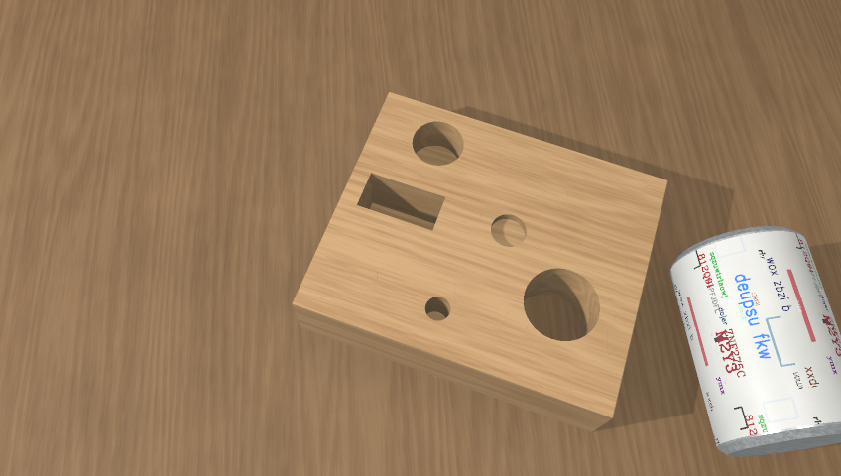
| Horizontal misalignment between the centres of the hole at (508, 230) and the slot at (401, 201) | 6.4 cm |
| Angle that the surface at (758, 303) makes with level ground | 26 deg |
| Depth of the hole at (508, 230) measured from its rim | 0.6 cm |
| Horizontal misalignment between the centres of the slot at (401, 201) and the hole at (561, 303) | 10.7 cm |
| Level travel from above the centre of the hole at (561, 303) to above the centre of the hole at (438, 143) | 12.1 cm |
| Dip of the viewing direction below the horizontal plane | 65 deg |
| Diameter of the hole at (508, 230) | 2.1 cm |
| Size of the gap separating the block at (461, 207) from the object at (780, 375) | 1.5 cm |
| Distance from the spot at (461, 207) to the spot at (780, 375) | 18.5 cm |
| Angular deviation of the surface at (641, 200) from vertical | 90 deg |
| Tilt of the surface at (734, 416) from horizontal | 68 deg |
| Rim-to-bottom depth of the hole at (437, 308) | 2.5 cm |
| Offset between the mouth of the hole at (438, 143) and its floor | 2.7 cm |
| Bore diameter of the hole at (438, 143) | 3.1 cm |
